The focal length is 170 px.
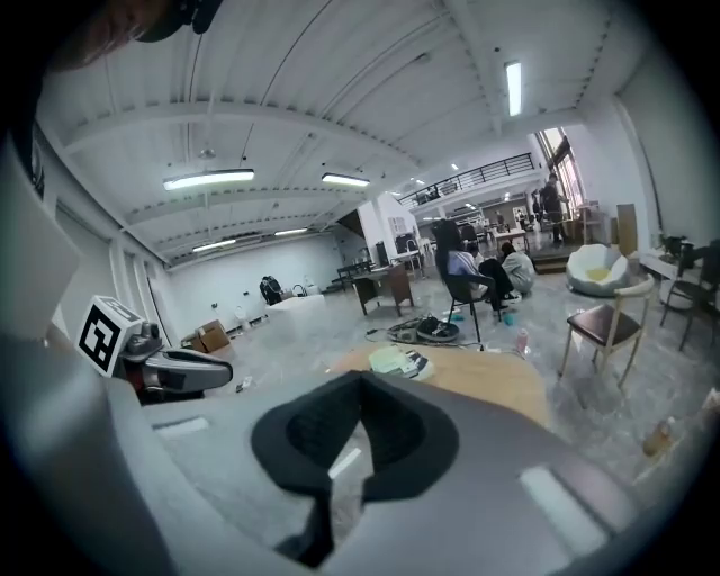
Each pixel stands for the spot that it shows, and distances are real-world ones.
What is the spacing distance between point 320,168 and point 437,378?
361.6 cm

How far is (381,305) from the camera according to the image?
3.335 metres

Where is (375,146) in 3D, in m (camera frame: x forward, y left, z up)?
(2.331, -0.227, 2.317)

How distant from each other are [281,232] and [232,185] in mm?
2579

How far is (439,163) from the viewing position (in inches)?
126.17

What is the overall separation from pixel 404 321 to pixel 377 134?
3001mm

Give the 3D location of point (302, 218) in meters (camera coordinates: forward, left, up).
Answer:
(4.997, 1.876, 2.160)

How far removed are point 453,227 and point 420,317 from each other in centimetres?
110.7

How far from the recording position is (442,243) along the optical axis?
1.438m

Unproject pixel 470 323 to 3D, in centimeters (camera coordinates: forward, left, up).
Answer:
(170.8, -123.8, -41.2)

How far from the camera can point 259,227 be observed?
14.122 feet

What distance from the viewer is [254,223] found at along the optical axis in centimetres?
420.0

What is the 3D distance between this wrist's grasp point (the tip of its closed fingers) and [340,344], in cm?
224.8

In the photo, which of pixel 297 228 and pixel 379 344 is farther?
pixel 297 228

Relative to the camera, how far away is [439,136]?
2477mm

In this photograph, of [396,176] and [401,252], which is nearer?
[396,176]

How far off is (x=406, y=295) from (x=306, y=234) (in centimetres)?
413.3

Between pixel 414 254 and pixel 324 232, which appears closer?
pixel 414 254

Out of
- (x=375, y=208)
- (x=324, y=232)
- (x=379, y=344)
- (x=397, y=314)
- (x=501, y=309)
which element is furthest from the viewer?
(x=324, y=232)

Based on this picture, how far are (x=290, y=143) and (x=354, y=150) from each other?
1.162 metres

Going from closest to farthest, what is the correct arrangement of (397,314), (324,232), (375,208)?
1. (397,314)
2. (375,208)
3. (324,232)

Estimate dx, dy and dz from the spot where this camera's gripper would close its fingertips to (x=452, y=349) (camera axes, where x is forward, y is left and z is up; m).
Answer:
(0.686, -0.482, -0.271)

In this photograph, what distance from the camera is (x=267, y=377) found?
5.876ft

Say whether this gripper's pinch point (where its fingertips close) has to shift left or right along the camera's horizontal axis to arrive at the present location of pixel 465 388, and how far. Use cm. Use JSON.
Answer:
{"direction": "right", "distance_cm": 40.4}

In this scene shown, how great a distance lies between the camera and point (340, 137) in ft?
6.205

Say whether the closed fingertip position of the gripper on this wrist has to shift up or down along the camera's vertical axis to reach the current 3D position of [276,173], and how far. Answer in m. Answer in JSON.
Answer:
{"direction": "up", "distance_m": 2.066}

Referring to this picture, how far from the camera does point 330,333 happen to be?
2.679 meters
